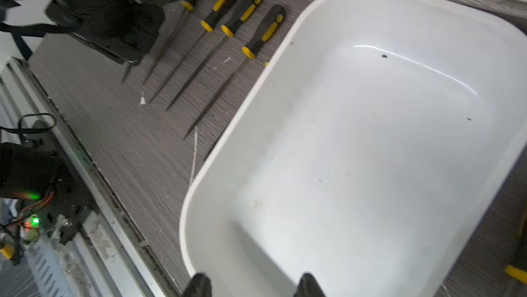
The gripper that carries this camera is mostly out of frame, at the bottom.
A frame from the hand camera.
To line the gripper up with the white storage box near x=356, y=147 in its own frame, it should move 0.08 meters to the right and 0.05 meters down.
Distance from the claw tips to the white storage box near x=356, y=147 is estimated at 0.18 meters.
